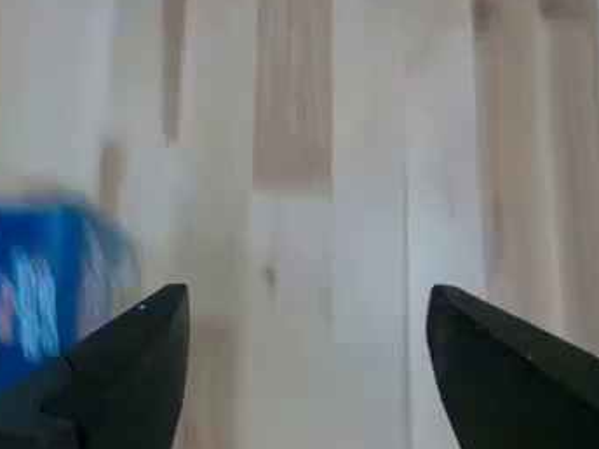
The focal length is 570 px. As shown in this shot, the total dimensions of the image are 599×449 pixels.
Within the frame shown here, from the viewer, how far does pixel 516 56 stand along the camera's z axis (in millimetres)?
365

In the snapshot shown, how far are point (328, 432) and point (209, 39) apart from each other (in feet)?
0.800

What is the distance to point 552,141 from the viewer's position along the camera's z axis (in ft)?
1.169

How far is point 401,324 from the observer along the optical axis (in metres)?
0.325

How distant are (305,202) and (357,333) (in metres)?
0.081

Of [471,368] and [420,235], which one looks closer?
[471,368]

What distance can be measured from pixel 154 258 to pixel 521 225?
0.218 metres

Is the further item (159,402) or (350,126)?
(350,126)

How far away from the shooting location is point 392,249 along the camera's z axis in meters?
0.333

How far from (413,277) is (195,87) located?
17.3 cm

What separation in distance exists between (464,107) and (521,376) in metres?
0.303

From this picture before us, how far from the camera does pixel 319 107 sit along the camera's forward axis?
0.346m

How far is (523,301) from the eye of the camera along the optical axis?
0.335 m

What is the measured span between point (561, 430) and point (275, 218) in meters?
0.267

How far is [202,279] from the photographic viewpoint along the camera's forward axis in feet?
1.043

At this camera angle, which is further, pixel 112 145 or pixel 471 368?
pixel 112 145

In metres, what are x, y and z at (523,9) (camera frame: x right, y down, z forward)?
(0.145, -0.141, 0.372)

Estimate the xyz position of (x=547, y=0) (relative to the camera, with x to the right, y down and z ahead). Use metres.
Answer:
(0.162, -0.147, 0.375)

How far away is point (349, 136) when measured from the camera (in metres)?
0.344

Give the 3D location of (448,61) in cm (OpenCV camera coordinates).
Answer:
(9.3, -10.3, 36.0)

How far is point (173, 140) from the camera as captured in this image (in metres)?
0.332
